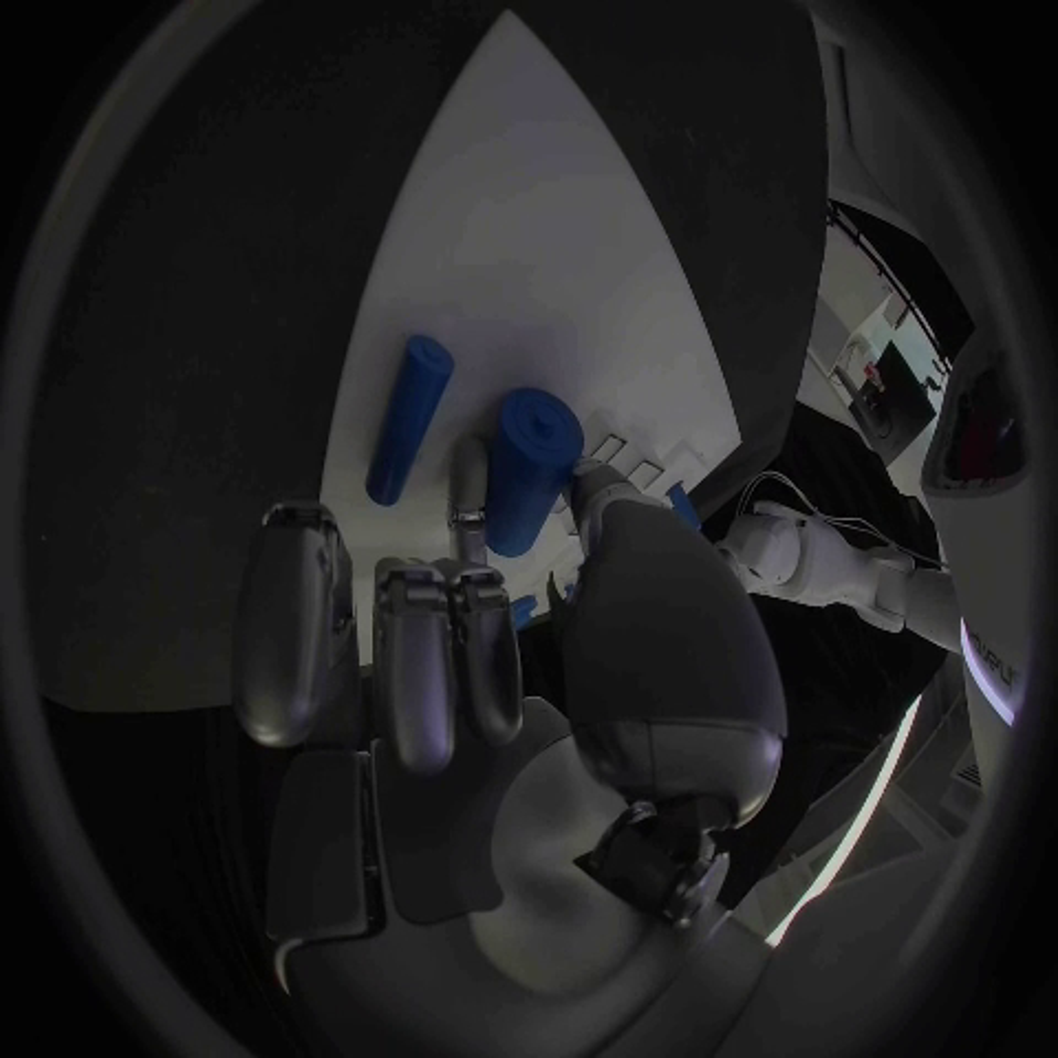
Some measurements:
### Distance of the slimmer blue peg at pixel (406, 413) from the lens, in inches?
Approximately 3.0 inches

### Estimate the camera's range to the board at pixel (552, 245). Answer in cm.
Approximately 7.1 centimeters

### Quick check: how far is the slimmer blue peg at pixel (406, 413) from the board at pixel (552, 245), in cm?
Approximately 5.7 centimeters

